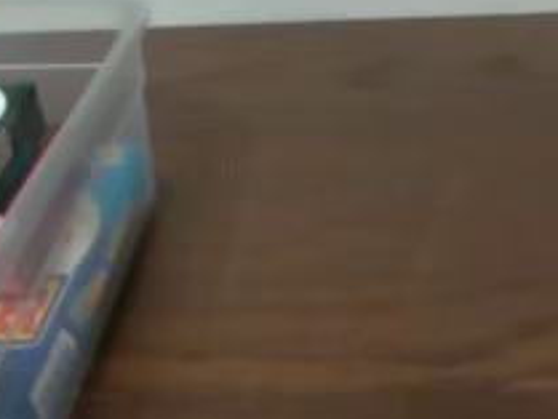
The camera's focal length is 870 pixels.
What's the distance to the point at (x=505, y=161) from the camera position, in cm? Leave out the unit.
45.1
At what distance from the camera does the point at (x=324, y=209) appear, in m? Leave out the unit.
0.428
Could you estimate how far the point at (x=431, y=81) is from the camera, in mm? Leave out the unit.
527
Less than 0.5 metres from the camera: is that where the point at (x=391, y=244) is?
yep
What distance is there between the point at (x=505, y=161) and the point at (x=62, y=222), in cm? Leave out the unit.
23.3
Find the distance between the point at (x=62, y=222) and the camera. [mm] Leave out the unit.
339
